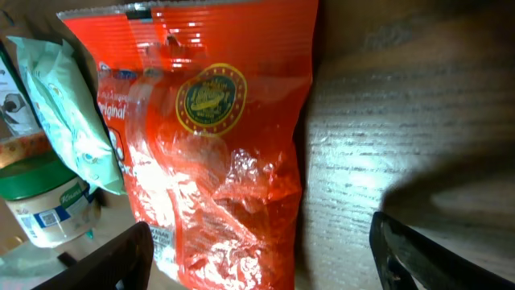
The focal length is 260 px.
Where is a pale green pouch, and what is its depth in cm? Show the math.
Pixel: (54, 83)
Endpoints: (37, 40), (96, 185)
Apparent size = √((96 - 37)² + (185 - 40)²) = 157 px
Actual size ≈ 11.6 cm
Depth = focal length × actual size / apparent size = 260 × 11.6 / 157 = 19.2 cm
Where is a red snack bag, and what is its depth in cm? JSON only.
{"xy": [204, 64], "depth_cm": 10.0}
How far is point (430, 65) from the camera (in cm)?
7.2
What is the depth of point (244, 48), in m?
0.093
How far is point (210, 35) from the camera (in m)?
0.097
